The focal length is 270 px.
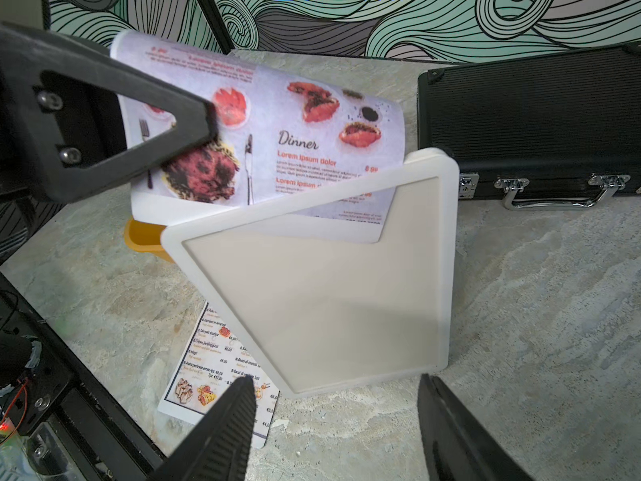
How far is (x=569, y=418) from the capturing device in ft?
0.76

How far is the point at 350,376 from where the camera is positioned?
0.851 ft

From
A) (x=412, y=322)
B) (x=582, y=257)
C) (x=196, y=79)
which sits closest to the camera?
(x=196, y=79)

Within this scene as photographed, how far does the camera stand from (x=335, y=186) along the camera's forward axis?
0.14 m

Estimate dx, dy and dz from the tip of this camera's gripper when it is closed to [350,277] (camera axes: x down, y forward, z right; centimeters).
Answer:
(-2.7, 8.3, 1.6)

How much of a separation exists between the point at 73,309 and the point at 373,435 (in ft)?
1.50

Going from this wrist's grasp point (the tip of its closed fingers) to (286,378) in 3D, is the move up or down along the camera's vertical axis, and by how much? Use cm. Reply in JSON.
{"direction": "down", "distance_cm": 6.9}

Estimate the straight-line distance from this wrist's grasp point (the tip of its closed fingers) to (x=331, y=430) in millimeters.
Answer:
211

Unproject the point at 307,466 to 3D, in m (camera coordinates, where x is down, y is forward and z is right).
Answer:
(0.199, 0.256, -0.012)

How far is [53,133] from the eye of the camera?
123 millimetres

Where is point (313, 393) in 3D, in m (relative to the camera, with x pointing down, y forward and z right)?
(0.145, 0.277, -0.006)

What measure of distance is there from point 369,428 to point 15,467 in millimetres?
399

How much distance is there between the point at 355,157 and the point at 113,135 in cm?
12.4

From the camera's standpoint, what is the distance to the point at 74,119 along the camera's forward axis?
0.13 metres

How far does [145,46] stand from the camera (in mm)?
122

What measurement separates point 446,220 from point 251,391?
12.9 centimetres

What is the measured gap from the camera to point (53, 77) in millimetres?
118

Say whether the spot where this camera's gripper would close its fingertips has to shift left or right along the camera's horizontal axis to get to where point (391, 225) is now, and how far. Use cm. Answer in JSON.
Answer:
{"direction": "right", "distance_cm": 3.8}

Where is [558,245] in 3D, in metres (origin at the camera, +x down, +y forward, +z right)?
(0.005, 0.304, 0.276)

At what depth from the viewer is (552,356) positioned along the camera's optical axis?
0.26 metres

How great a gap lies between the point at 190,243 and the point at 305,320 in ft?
0.31

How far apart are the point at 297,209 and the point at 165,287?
34.0 cm

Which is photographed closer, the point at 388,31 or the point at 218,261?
the point at 218,261

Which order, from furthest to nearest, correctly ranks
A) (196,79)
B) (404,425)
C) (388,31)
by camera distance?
(388,31) > (404,425) > (196,79)

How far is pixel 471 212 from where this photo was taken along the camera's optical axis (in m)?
0.35

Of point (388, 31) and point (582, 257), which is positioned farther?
point (388, 31)

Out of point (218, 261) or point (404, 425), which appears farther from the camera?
point (404, 425)
